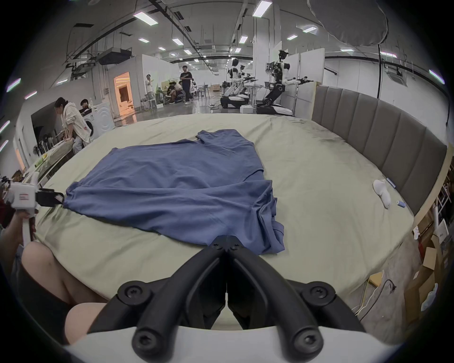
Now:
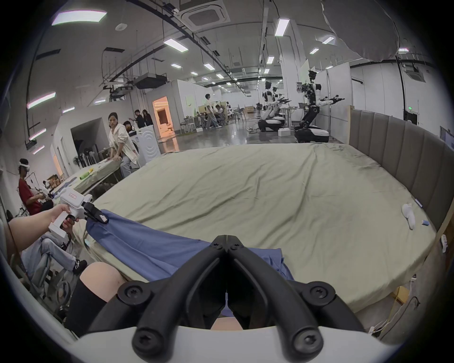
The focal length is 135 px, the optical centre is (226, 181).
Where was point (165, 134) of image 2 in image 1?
[125, 112]
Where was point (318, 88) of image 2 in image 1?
[287, 67]
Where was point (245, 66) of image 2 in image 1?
[216, 44]
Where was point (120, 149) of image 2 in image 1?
[71, 129]
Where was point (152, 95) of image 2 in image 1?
[114, 71]
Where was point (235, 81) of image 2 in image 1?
[204, 58]
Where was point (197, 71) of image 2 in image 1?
[164, 46]
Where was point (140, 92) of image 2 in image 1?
[102, 68]
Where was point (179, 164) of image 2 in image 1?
[122, 136]
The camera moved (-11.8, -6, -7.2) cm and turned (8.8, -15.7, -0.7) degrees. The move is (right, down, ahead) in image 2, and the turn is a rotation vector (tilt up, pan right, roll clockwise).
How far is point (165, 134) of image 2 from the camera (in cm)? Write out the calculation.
Same point in image 1: (125, 112)
Lens distortion: too large to triangulate
Depth by eye ≈ 733.5 cm
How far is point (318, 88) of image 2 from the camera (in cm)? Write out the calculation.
Same point in image 1: (287, 67)
Lens distortion: too large to triangulate
Depth by eye ≈ 161.4 cm
